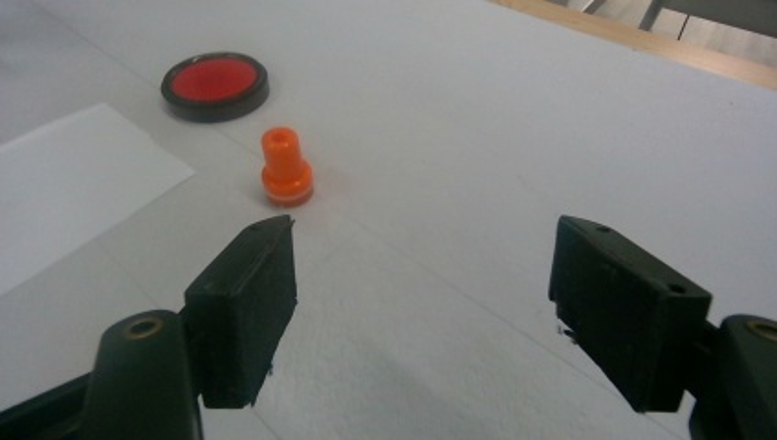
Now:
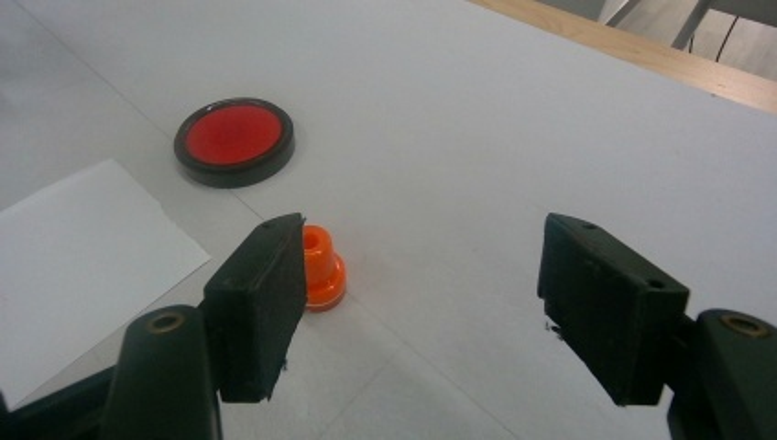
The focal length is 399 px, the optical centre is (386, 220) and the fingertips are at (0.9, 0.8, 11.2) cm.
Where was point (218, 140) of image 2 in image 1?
[201, 83]
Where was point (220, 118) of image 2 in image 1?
[202, 67]
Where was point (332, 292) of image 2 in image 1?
[299, 188]
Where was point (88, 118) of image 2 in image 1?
[80, 72]
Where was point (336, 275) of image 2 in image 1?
[303, 177]
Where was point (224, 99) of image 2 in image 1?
[206, 53]
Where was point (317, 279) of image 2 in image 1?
[287, 175]
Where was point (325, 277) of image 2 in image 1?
[291, 177]
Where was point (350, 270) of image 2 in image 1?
[318, 177]
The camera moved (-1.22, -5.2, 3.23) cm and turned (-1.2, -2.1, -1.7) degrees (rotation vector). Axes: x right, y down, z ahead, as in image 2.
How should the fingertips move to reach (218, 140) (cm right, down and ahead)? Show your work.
Same point in image 1: (201, 83)
Lens distortion: small
Corrected for the turn = (201, 83) rotated by (1.2, 2.1, 1.7) degrees = (221, 71)
Shift in y = 71 − 140 = -69 px
Pixels from centre = 71 − 220 = -149 px
Depth = (focal length × move down − pixels from centre × move ahead) / shift = (399 × (-5.2) − (-149) × 3.23) / (-69) = (-2074.8 − (-481.27)) / (-69) = -1593.53 / (-69) = 23.1 cm
Right of the camera = (x − centre x) × depth / focal length = (218 − 386) × 23.1 / 399 = -9.7 cm
Down from the camera = (y − centre y) × depth / focal length = (140 − 220) × 23.1 / 399 = -4.6 cm
Offset = (right, down, depth) − fingertips = (-9.7, -4.6, 23.1) − (0.9, 0.8, 11.2) = (-10.6, -5.4, 11.9) cm
Is that point where the fingertips would close? no
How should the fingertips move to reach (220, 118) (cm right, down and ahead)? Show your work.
Same point in image 1: (202, 67)
Lens distortion: small
Corrected for the turn = (202, 67) rotated by (1.2, 2.1, 1.7) degrees = (223, 55)
Shift in y = 55 − 118 = -63 px
Pixels from centre = 55 − 220 = -165 px
Depth = (focal length × move down − pixels from centre × move ahead) / shift = (399 × (-5.2) − (-165) × 3.23) / (-63) = (-2074.8 − (-532.95)) / (-63) = -1541.85 / (-63) = 24.5 cm
Right of the camera = (x − centre x) × depth / focal length = (220 − 386) × 24.5 / 399 = -10.2 cm
Down from the camera = (y − centre y) × depth / focal length = (118 − 220) × 24.5 / 399 = -6.3 cm
Offset = (right, down, depth) − fingertips = (-10.2, -6.3, 24.5) − (0.9, 0.8, 11.2) = (-11.1, -7.1, 13.3) cm
Is that point where the fingertips would close? no
